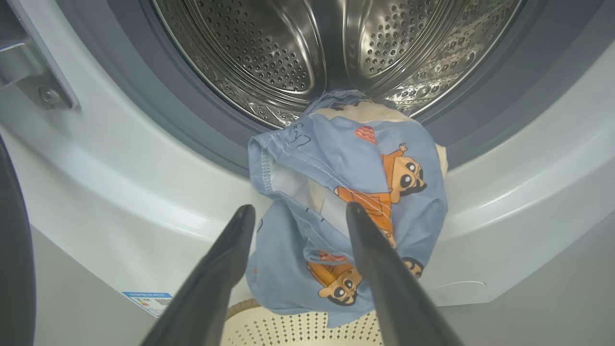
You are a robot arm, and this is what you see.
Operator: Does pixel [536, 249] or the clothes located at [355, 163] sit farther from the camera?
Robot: Pixel [536, 249].
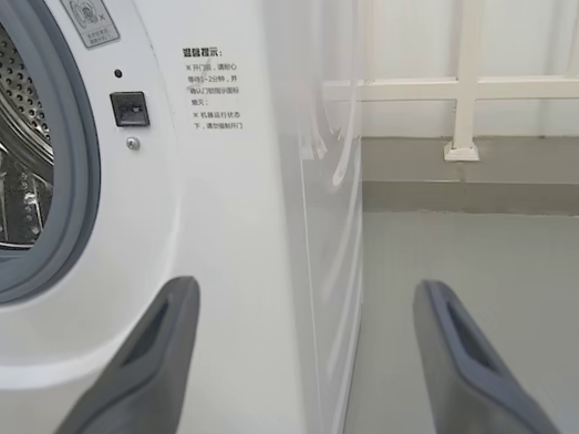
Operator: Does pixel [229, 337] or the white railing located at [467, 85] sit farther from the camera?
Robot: The white railing located at [467, 85].
